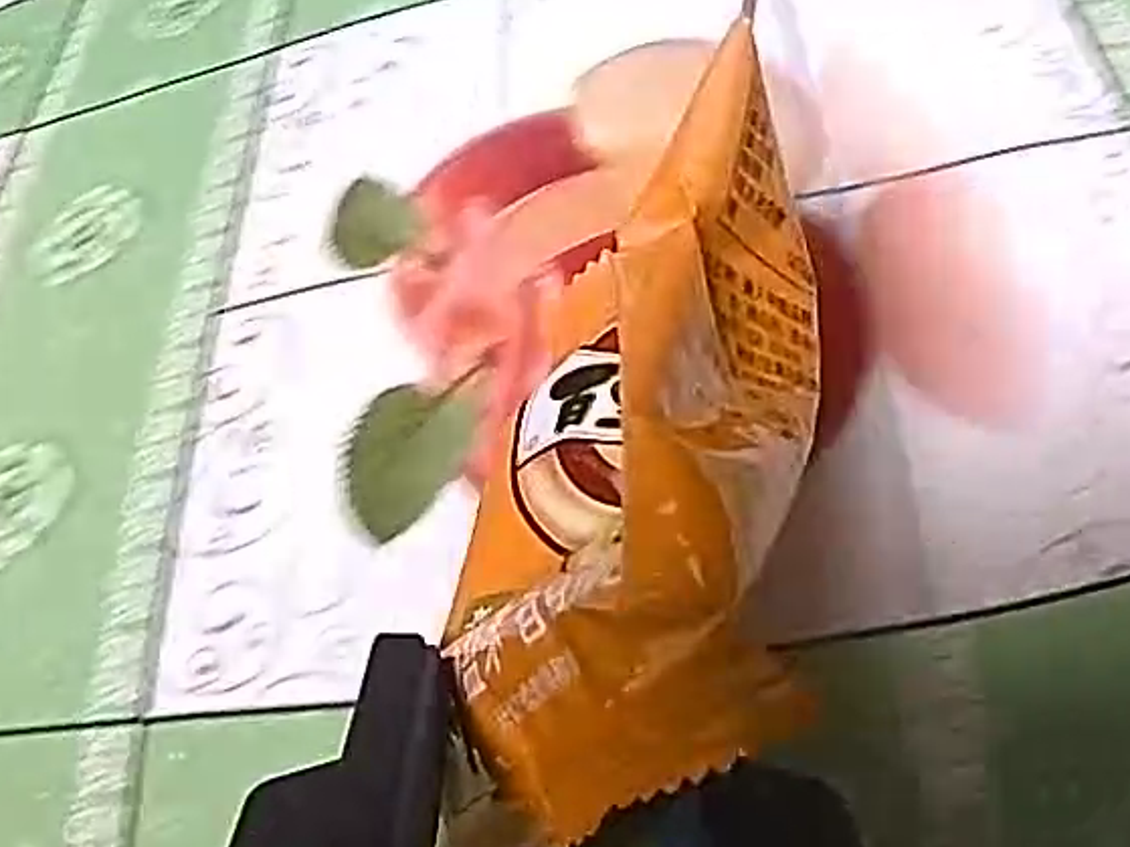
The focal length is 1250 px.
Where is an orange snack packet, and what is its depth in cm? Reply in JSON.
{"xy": [662, 443], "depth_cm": 11.6}
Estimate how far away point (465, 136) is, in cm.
19.9
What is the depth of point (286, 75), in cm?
22.4
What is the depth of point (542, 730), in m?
0.106
